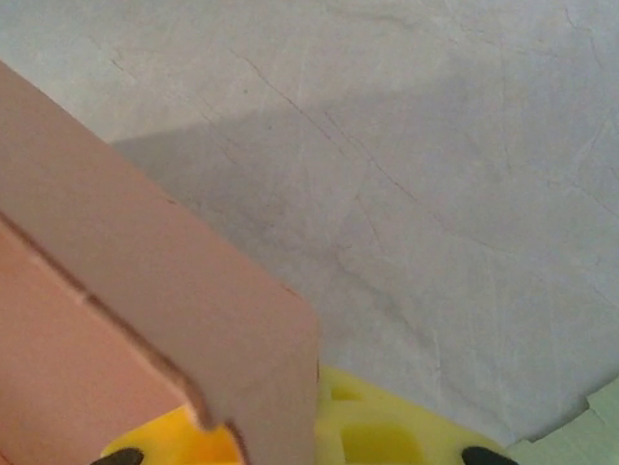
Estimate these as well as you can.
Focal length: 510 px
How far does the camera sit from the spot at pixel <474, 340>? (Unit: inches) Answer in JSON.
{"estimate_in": 7.9}
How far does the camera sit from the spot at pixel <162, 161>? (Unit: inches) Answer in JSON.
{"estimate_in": 8.8}
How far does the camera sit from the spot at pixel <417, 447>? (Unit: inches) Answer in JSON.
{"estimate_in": 2.7}
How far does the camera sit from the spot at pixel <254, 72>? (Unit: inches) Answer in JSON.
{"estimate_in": 9.0}
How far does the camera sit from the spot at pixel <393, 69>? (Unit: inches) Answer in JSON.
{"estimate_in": 8.7}
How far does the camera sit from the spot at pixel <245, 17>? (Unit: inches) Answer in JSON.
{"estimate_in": 9.1}
